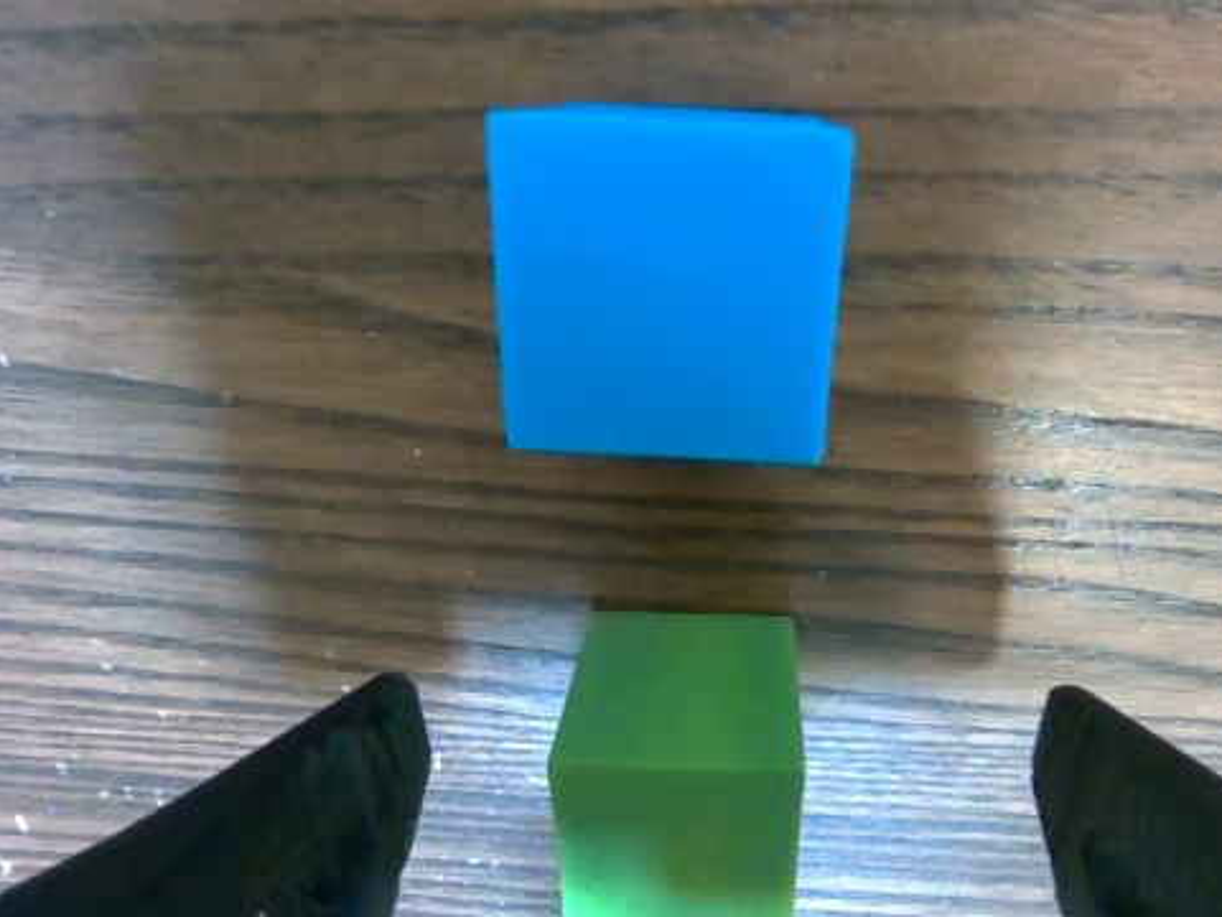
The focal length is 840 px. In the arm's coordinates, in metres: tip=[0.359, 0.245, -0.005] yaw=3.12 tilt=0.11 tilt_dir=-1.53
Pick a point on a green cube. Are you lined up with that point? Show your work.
Green cube: pixel (675, 760)
Going straight down, the gripper lands at: (726, 723)
Offset right in the image ≈ -0.005 m
Offset up in the image ≈ 0.007 m, after correcting for the viewing angle (in raw pixels, the point is below the landing spot)
Image right, in the arm's axes = (cos(yaw), sin(yaw)) = (cos(3.12), sin(3.12)) = (-1.000, 0.022)
Image up, in the arm's axes = (-sin(yaw), cos(yaw)) = (-0.022, -1.000)
Move = offset right × image right + offset up × image up = -0.005 × (-1.000, 0.022) + 0.007 × (-0.022, -1.000) = (0.005, -0.007) m
Target = tip + move = (0.359, 0.245) + (0.005, -0.007) = (0.364, 0.238) m
Distance to move = √(0.005² + (-0.007)²) = 0.009 m
Lined up (within 0.02 m)? 0.009 < 0.02, so yes
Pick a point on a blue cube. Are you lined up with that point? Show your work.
Blue cube: pixel (668, 281)
Going straight down, the gripper lands at: (726, 723)
Offset right in the image ≈ -0.005 m
Offset up in the image ≈ 0.055 m
Image right, in the arm's axes = (cos(yaw), sin(yaw)) = (cos(3.12), sin(3.12)) = (-1.000, 0.022)
Image up, in the arm's axes = (-sin(yaw), cos(yaw)) = (-0.022, -1.000)
Move = offset right × image right + offset up × image up = -0.005 × (-1.000, 0.022) + 0.055 × (-0.022, -1.000) = (0.004, -0.055) m
Target = tip + move = (0.359, 0.245) + (0.004, -0.055) = (0.363, 0.190) m
Distance to move = √(0.004² + (-0.055)²) = 0.055 m
Lined up (within 0.02 m)? 0.055 ≥ 0.02, so no
